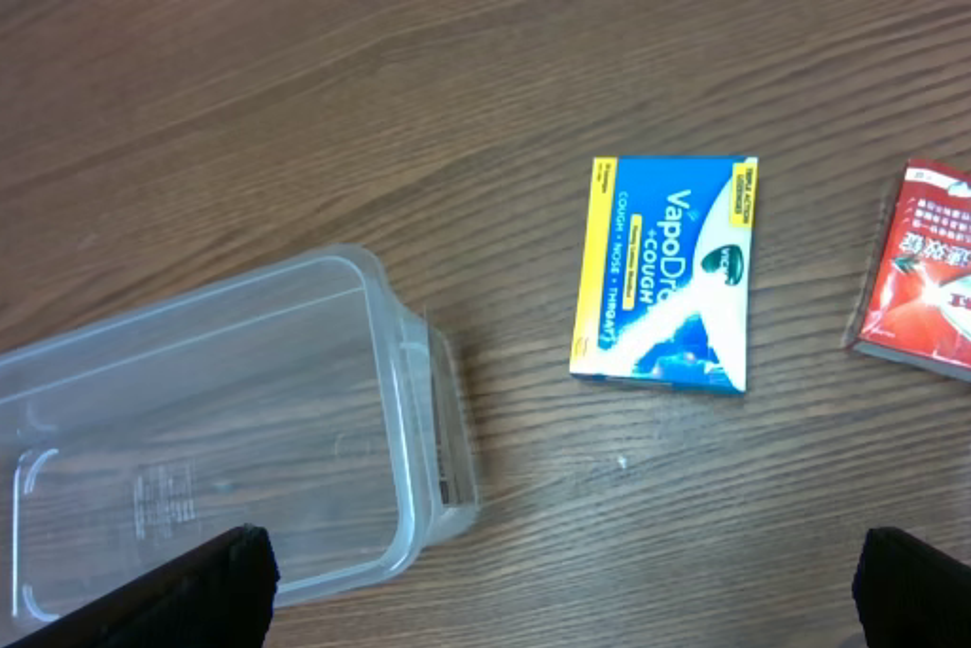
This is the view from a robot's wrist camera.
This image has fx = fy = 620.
Suppose I mirror this picture across its vertical axis. Would the container at pixel [252, 404] then appear on the left or right?
A: left
B: right
Answer: B
In a selfie-style mirrored version of this photo, is the red packet at pixel [954, 321] on the left side?
A: no
B: yes
Answer: B
